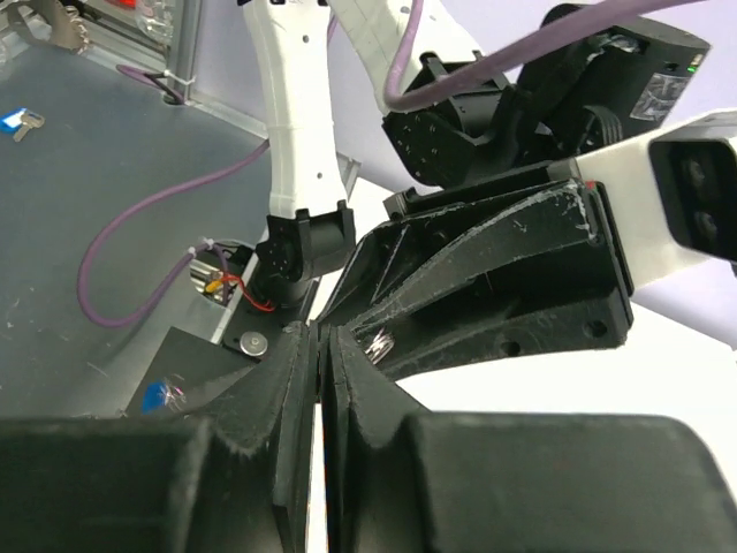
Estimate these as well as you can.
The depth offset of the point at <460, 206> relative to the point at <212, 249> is -0.380 metres.
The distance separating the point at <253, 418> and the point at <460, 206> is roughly 0.151 metres.
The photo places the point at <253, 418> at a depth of 0.078 metres.
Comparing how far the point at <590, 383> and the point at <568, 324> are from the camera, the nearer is the point at <568, 324>.
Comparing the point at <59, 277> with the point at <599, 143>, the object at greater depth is the point at <59, 277>.
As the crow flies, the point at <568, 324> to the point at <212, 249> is 0.476 metres.
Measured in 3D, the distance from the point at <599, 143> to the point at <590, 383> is 0.560 metres.
